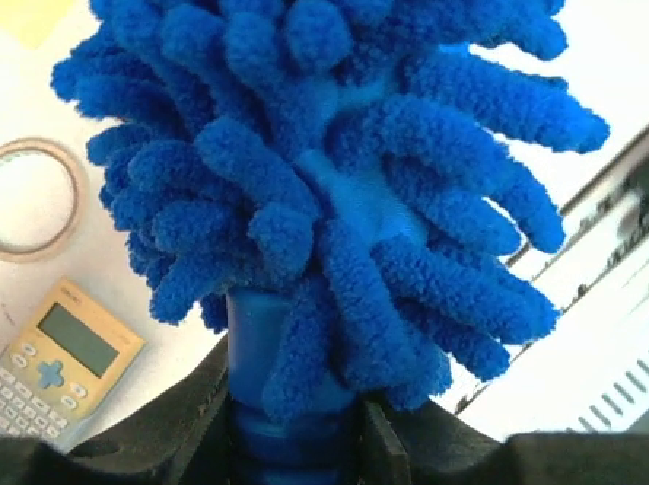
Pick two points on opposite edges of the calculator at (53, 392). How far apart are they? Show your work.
True span ≈ 7.8 cm
Edges: (2, 354), (89, 420)
Apparent span = √((89 - 2)² + (420 - 354)²) = 109 px
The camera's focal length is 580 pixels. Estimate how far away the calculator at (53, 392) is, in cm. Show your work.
Distance = focal length × true span / apparent span = 580 × 7.8 / 109 = 41.5 cm
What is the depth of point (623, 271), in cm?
38.9
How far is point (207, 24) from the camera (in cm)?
7.8
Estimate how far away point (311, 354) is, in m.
0.089
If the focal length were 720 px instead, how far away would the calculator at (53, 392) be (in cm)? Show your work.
Distance = focal length × true span / apparent span = 720 × 7.8 / 109 = 51.5 cm
